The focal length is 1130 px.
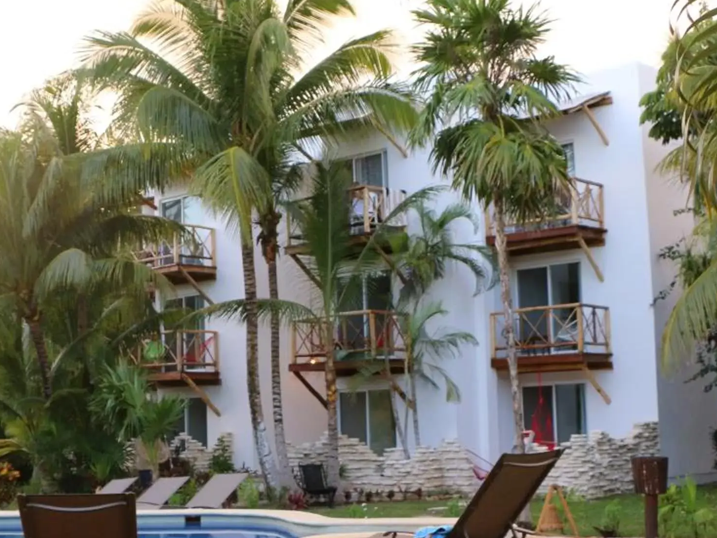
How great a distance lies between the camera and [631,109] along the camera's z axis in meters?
19.8

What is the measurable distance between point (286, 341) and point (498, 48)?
956 cm

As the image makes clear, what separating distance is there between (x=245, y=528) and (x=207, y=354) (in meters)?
9.72

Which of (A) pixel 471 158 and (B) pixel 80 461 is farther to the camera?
(B) pixel 80 461

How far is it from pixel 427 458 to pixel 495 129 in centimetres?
751

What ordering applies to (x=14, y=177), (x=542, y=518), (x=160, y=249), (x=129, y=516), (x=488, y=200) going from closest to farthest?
(x=129, y=516), (x=542, y=518), (x=488, y=200), (x=14, y=177), (x=160, y=249)

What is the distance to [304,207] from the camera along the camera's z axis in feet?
62.6

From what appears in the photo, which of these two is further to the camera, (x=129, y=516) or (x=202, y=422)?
(x=202, y=422)

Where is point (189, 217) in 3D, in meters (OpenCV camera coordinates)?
(-3.59, -1.11, 23.86)

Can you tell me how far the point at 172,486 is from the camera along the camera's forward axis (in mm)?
12353

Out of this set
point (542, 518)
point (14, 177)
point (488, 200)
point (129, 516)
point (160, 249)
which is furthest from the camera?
point (160, 249)

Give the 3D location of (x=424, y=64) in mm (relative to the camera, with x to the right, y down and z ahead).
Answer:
(866, -2729, 15449)

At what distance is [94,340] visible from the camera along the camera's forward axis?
1988 cm

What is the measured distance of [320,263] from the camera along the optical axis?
19.1 metres

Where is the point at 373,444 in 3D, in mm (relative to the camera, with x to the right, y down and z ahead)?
(257, 3228, 20975)

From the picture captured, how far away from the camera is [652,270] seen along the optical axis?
64.4 ft

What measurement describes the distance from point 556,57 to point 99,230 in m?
8.40

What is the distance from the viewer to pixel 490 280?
19989mm

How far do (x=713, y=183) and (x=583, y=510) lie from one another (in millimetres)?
12988

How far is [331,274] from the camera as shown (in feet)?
62.1

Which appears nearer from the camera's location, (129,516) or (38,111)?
(129,516)

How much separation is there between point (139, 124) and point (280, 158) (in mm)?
2284

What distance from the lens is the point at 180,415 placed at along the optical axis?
20.0m
